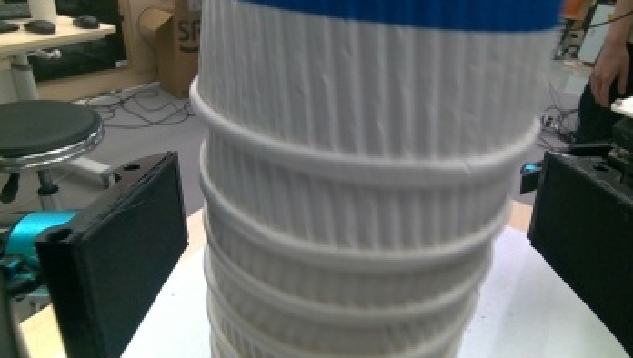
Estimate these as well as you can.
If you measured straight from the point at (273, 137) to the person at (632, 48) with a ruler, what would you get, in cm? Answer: 136.1
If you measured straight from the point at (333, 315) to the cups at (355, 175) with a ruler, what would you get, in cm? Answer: 3.3
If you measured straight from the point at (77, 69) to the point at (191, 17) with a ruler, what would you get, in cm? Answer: 78.0
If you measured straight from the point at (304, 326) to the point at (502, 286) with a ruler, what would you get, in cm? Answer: 44.2
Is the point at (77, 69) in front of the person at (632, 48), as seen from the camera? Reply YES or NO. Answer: NO.
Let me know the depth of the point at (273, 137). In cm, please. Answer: 7.1
